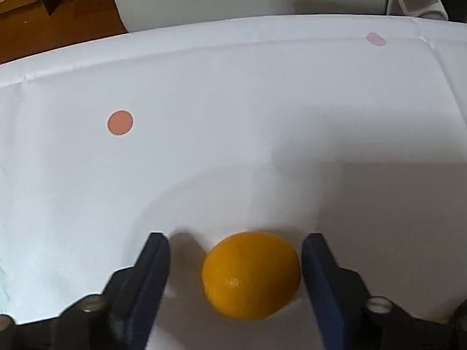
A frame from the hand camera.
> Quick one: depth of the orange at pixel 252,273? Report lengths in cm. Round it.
I'd say 10 cm.
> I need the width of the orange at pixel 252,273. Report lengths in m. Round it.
The orange at pixel 252,273: about 0.03 m.
